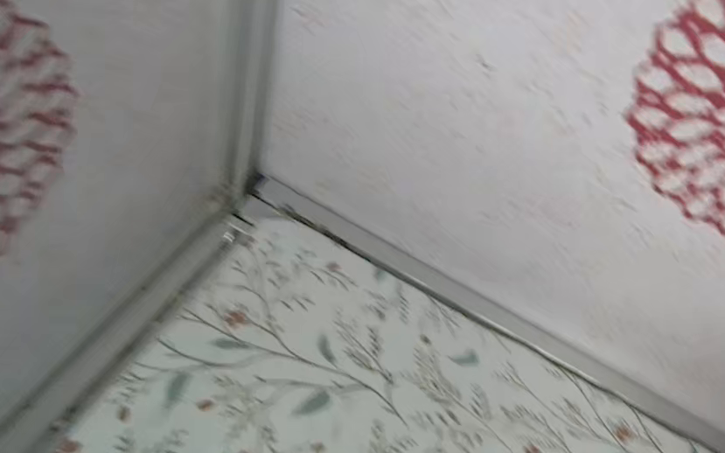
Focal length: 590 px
- What's the depth to point (497, 227) in centimeters? Tell me briefly.
- I'd estimate 52.2 cm.
- Which of these two is further from the camera: point (379, 15), point (434, 237)? Tell me briefly.
- Point (434, 237), I'd say.
- Which is closer to where the photo was taken from, point (169, 189) or point (527, 69)? Tell me briefly.
- Point (527, 69), by the look of it.
- What's the z-distance of point (352, 105) from the camera in centimeters? Tell me briefly.
- About 51.8 cm from the camera.
- Give me the depth of point (282, 331). Measure in centimeters. Tell me briefly.
- Its depth is about 49.3 cm.
